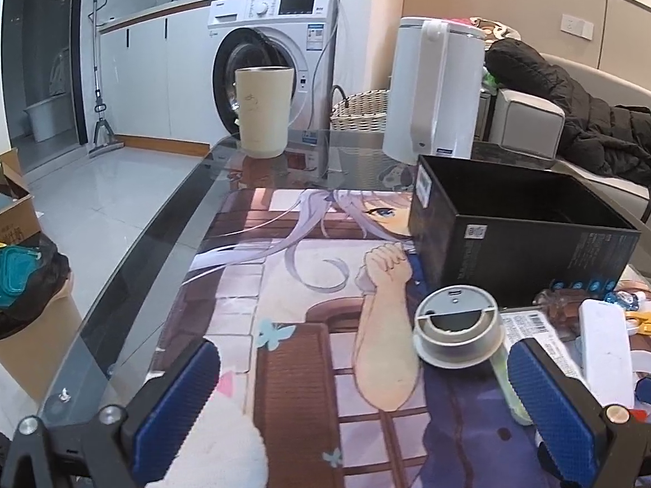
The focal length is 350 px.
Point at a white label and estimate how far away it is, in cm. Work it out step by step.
Position in the image: (424, 185)
Endpoints: (421, 204), (424, 170)
Size in pixels = √((424 − 421)² + (204 − 170)²) = 34 px
Actual size ≈ 2.9 cm
Distance from the camera = focal length × actual size ÷ size in pixels = 350 × 2.9 ÷ 34 = 29.9 cm
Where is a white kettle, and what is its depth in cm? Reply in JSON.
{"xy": [439, 56], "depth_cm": 36.8}
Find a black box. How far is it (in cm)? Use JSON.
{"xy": [514, 233], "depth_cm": 20.7}
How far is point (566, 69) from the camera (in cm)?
126.8
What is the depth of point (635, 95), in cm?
116.9
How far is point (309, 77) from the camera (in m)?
1.224
